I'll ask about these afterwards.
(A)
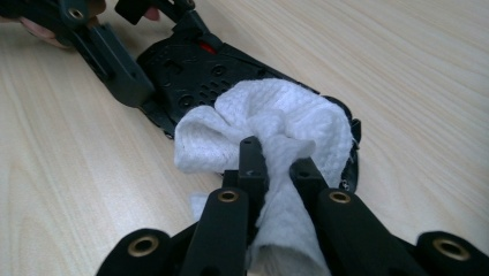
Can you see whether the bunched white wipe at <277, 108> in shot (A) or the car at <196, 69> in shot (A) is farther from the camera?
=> the car
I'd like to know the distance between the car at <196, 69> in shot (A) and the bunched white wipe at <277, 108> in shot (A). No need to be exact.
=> 8 cm
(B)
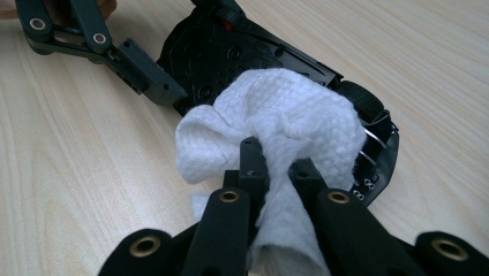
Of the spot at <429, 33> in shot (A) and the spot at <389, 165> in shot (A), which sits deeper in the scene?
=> the spot at <429, 33> in shot (A)
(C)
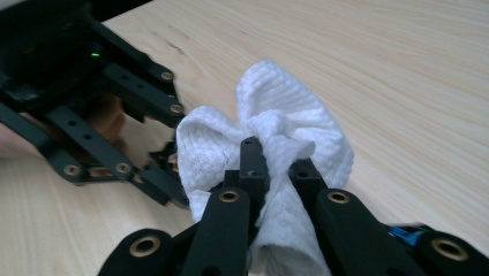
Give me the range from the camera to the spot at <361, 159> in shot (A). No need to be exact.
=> 15 cm
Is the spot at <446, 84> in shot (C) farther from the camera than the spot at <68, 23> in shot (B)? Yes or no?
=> yes
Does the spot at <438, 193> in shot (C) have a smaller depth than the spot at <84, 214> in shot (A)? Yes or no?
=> no
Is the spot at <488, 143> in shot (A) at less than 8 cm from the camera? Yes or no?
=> no
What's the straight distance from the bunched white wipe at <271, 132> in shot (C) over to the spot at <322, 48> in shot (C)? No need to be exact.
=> 23 cm
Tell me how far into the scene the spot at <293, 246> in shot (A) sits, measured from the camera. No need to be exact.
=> 6 cm
